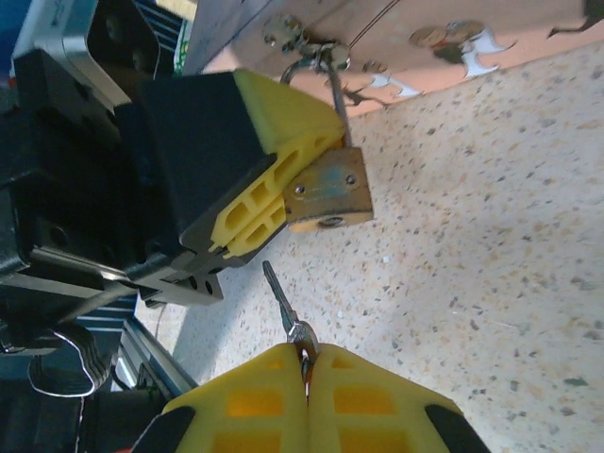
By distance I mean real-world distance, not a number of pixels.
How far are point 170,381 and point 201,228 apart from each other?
1.094 feet

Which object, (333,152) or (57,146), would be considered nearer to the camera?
(57,146)

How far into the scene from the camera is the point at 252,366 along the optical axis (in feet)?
0.26

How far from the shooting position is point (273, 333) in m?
0.25

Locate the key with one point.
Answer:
(281, 304)

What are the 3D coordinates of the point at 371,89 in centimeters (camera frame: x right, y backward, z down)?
(3.2, -17.6, -6.7)

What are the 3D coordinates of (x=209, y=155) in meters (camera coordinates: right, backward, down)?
(-0.027, -0.108, -0.022)

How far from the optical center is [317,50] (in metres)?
0.14

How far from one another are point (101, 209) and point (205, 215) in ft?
0.11

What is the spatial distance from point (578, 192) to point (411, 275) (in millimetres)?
69

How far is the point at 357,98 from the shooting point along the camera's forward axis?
0.19 metres

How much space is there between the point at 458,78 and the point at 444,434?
5.75 inches

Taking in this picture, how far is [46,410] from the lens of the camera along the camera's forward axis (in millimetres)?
314

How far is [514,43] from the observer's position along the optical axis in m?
0.13

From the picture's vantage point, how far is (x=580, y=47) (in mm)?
123

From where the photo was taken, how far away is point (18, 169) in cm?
9.0

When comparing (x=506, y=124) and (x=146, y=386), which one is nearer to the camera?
(x=506, y=124)

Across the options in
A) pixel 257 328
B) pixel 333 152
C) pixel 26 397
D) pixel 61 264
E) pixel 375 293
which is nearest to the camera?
pixel 61 264
